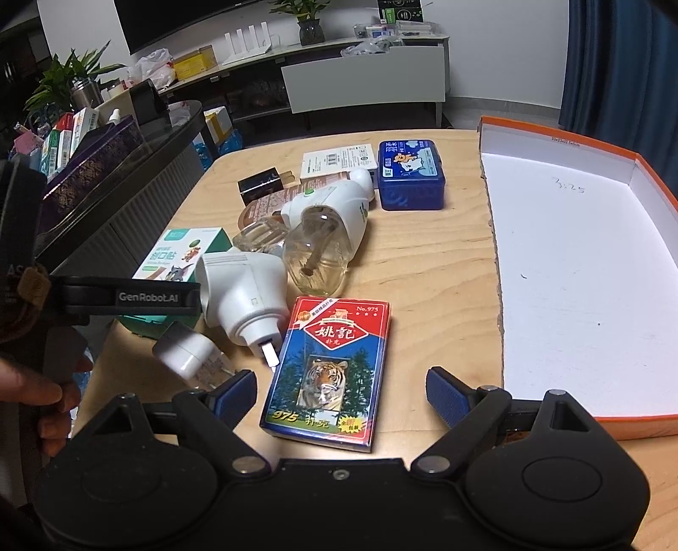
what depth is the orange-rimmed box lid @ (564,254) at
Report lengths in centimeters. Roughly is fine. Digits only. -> 21
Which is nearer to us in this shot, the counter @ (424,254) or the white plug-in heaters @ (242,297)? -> white plug-in heaters
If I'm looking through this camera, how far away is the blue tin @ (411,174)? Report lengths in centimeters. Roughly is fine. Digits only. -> 26
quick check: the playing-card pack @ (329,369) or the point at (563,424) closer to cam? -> point at (563,424)
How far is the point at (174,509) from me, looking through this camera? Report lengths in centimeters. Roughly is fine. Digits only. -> 4
